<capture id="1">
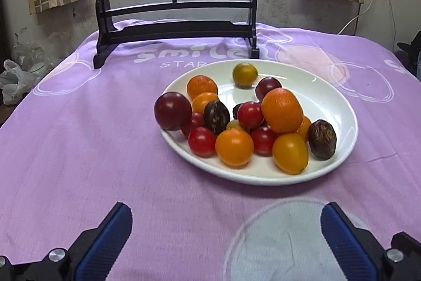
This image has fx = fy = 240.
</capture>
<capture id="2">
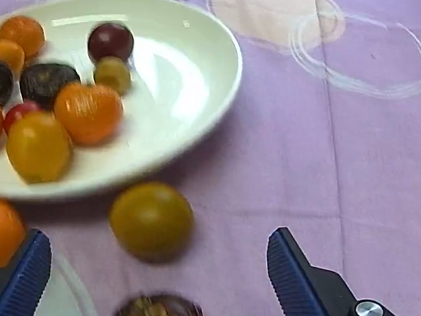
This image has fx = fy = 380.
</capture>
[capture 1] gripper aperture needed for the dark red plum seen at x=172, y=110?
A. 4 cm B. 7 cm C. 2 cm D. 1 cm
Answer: A. 4 cm
